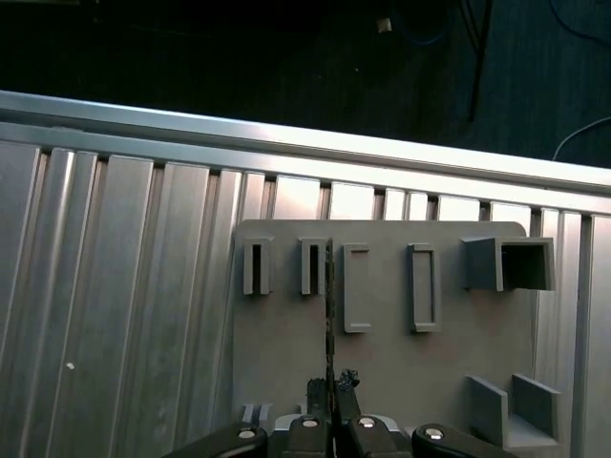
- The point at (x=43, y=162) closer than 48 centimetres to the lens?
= Yes.
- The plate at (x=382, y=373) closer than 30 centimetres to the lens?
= Yes.
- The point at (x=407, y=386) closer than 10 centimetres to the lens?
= No.
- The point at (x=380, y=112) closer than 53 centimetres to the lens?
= No.
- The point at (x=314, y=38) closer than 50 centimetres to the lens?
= No.
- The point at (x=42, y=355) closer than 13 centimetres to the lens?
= No.
